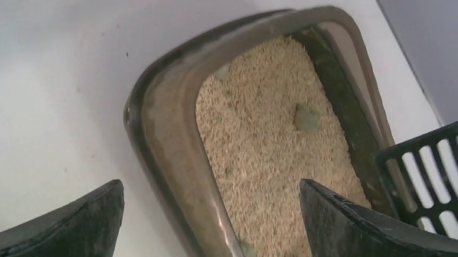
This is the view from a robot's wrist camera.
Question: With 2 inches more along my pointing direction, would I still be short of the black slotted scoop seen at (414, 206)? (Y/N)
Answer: N.

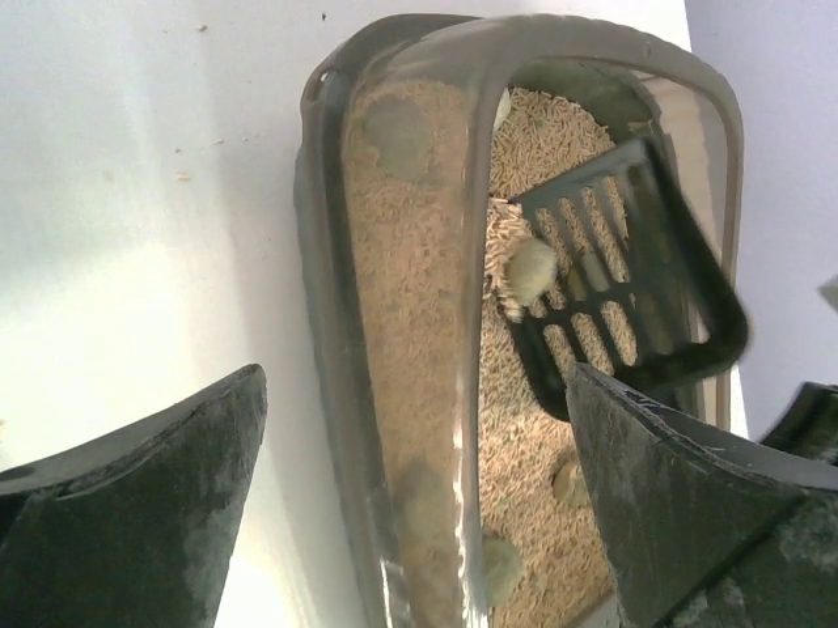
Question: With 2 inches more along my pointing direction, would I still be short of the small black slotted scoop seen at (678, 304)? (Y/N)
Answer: Y.

